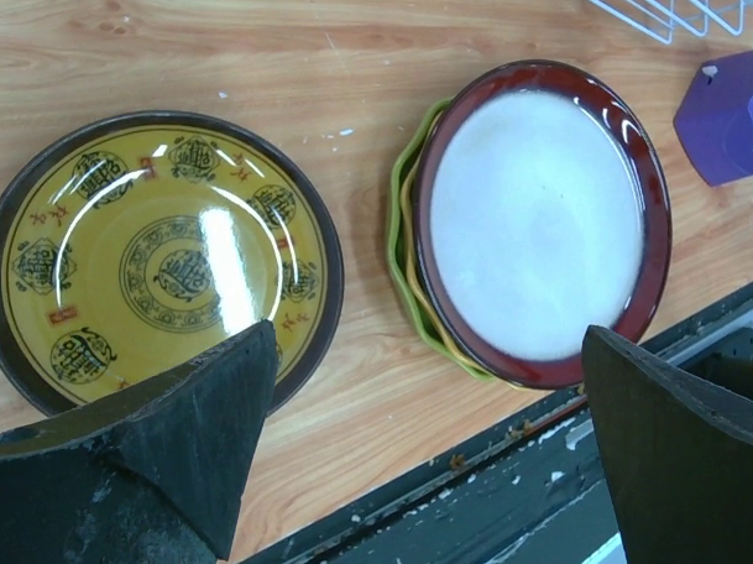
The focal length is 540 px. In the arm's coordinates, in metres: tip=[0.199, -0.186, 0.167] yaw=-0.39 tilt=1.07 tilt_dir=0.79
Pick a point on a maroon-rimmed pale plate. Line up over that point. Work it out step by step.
Maroon-rimmed pale plate: at (523, 76)
Going straight down, the gripper lands at: (256, 317)
Error right in the image ≈ 0.140 m
Error up in the image ≈ 0.147 m
Image right, in the arm's axes = (cos(yaw), sin(yaw)) = (cos(-0.39), sin(-0.39)) = (0.925, -0.380)
Image up, in the arm's axes = (-sin(yaw), cos(yaw)) = (0.380, 0.925)
Move = error right × image right + error up × image up = 0.140 × (0.925, -0.380) + 0.147 × (0.380, 0.925) = (0.185, 0.083) m
Goal = tip + move = (0.199, -0.186) + (0.185, 0.083) = (0.384, -0.103) m
Distance to move = √(0.185² + 0.083²) = 0.203 m
Lined up before moving (within 0.02 m)? 0.203 ≥ 0.02, so no
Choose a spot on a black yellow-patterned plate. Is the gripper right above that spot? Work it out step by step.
Black yellow-patterned plate: at (160, 243)
Going straight down, the gripper lands at: (256, 317)
Error right in the image ≈ -0.050 m
Error up in the image ≈ 0.035 m
Image right, in the arm's axes = (cos(yaw), sin(yaw)) = (cos(-0.39), sin(-0.39)) = (0.925, -0.380)
Image up, in the arm's axes = (-sin(yaw), cos(yaw)) = (0.380, 0.925)
Move = error right × image right + error up × image up = -0.050 × (0.925, -0.380) + 0.035 × (0.380, 0.925) = (-0.033, 0.051) m
Goal = tip + move = (0.199, -0.186) + (-0.033, 0.051) = (0.166, -0.135) m
Distance to move = √((-0.033)² + 0.051²) = 0.061 m
Lined up (within 0.02 m)? 0.061 ≥ 0.02, so no
